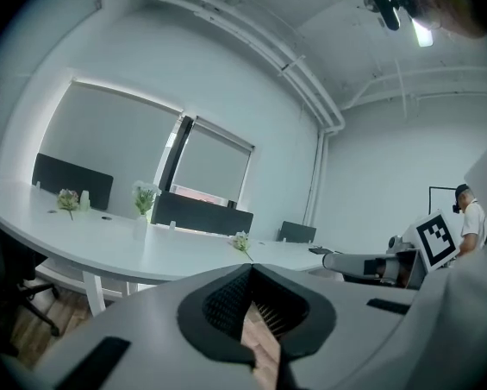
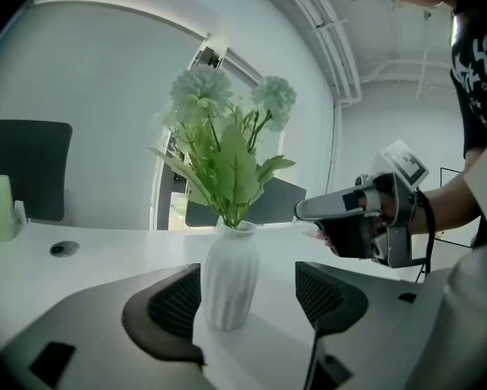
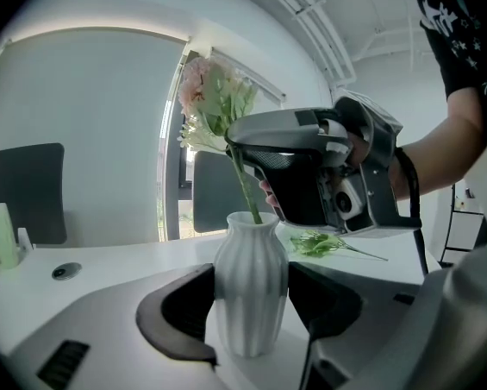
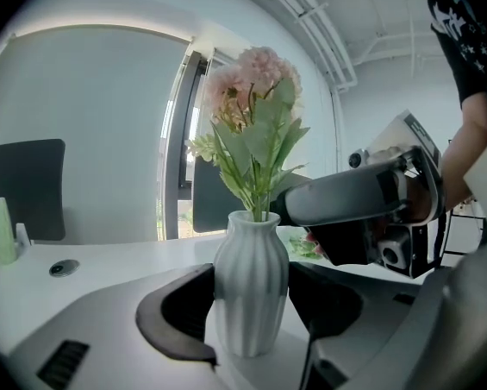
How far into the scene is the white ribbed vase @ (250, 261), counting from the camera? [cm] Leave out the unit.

8

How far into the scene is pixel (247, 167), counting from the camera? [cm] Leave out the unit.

10

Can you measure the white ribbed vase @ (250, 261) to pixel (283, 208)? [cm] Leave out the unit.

4

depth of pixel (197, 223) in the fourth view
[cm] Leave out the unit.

35

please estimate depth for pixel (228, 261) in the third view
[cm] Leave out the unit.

9

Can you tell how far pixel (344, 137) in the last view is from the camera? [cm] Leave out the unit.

149

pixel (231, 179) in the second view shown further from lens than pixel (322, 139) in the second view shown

no

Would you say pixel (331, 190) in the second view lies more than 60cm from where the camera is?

yes

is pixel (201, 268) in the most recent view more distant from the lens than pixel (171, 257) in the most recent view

no

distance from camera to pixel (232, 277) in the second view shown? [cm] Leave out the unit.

11

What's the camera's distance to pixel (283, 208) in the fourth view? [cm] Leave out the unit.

8

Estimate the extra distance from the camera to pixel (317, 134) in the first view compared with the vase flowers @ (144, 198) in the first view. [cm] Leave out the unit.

139

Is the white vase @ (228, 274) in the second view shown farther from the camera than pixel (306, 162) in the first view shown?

no

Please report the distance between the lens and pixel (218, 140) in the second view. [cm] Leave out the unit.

11

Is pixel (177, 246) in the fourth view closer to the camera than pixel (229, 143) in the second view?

no

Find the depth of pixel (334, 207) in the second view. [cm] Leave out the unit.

13

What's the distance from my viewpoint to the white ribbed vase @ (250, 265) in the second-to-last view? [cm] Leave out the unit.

8

